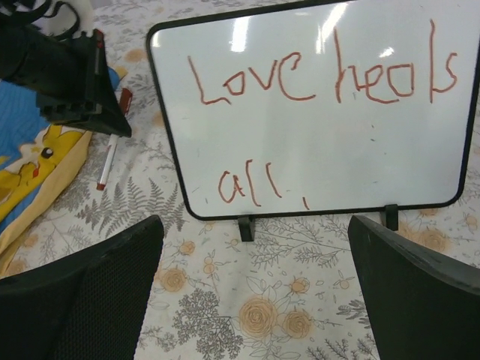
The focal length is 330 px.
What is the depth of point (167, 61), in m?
0.306
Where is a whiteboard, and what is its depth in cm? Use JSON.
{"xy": [318, 112], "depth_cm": 31.2}
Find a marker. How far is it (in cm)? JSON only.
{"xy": [126, 94], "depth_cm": 52.6}
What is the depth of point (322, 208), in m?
0.358
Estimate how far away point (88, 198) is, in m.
0.448
